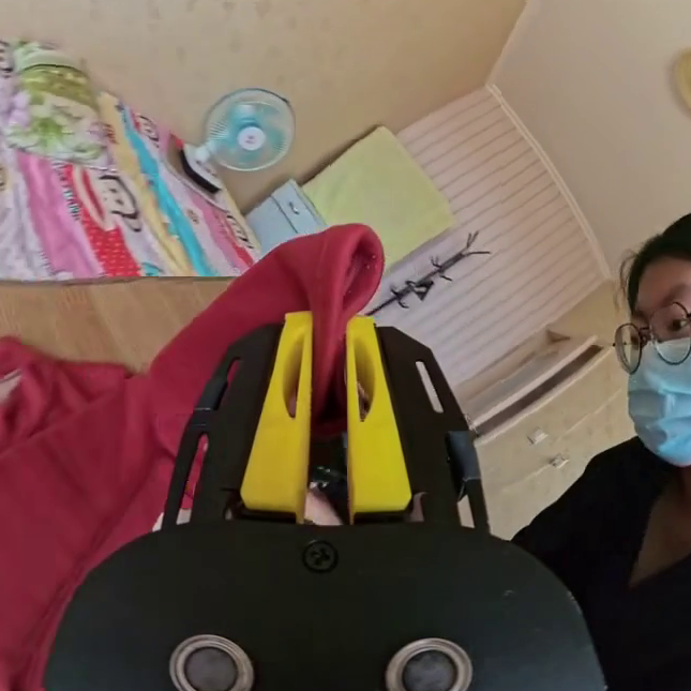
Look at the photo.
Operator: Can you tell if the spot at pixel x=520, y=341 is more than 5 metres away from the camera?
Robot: Nope.
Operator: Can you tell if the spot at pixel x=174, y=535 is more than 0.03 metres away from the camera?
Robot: Yep.
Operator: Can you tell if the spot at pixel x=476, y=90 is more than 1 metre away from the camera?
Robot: Yep.
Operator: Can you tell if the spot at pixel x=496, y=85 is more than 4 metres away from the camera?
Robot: Nope.
